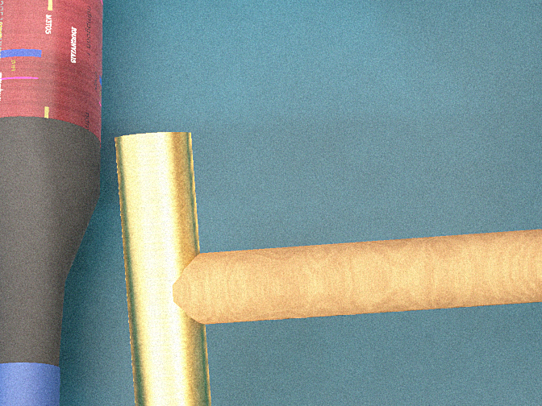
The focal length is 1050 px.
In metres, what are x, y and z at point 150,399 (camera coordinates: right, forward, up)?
(-0.041, 0.358, -0.067)

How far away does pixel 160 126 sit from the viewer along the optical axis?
19.16 inches

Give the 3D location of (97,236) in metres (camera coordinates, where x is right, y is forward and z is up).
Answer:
(-0.078, 0.474, -0.015)

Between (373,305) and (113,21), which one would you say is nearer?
(373,305)

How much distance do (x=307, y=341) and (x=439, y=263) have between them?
4.37 inches

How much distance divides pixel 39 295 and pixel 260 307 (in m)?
0.113

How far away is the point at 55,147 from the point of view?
43.1 centimetres

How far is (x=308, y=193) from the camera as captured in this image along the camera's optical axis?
46.6 centimetres

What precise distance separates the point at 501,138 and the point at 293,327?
0.124m

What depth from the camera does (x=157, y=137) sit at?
35.6 centimetres

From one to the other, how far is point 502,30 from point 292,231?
0.440ft

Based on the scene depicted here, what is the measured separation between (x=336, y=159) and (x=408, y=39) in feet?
0.220

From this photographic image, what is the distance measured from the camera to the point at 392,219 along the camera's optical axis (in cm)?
45.7

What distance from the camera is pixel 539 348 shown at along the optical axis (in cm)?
43.1

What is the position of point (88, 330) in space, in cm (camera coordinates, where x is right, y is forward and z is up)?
(-8.0, 46.0, -5.6)

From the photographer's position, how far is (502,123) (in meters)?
0.464

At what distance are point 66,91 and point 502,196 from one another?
0.192 m

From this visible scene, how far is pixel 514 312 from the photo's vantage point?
1.434 ft

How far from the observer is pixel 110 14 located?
509 millimetres
